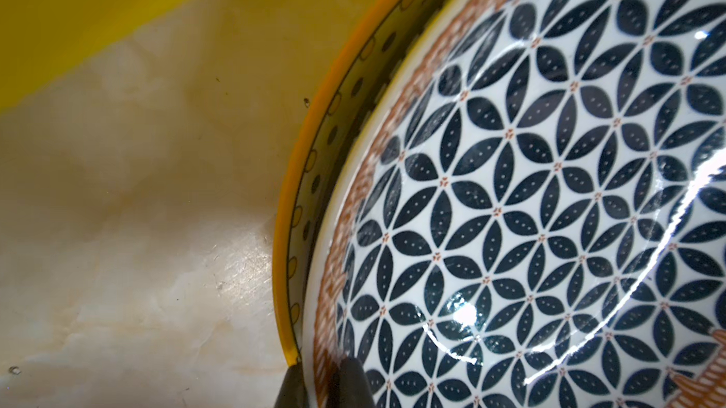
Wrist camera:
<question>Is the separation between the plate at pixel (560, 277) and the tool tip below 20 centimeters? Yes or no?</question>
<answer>Yes</answer>
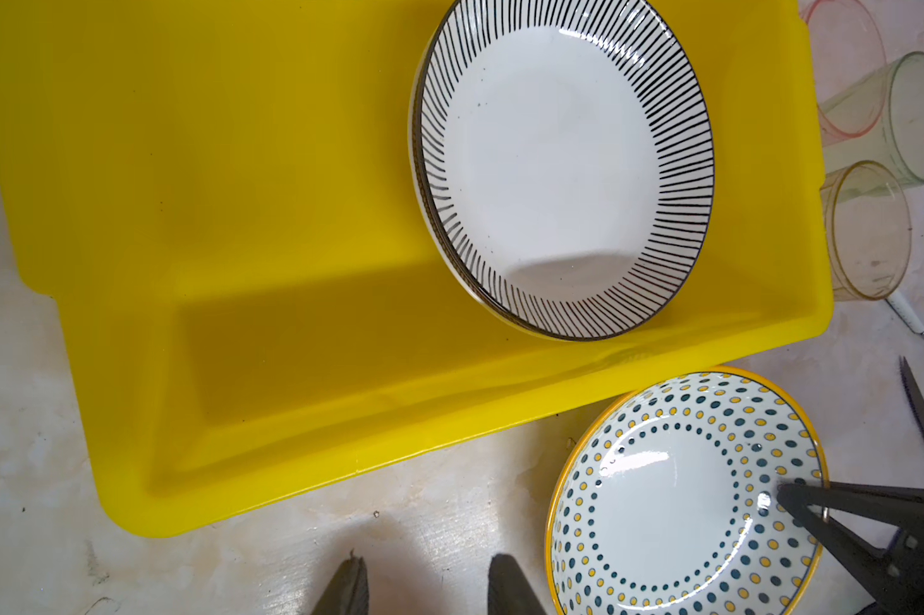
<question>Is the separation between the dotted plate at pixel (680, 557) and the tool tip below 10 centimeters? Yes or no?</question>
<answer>No</answer>
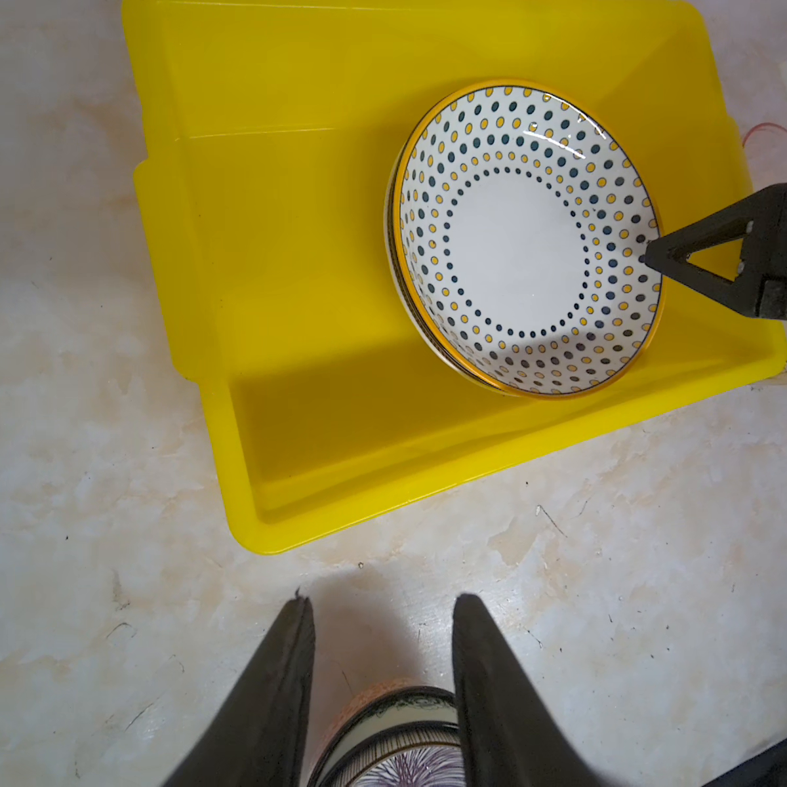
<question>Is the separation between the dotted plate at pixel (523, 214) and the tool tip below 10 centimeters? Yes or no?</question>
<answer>No</answer>
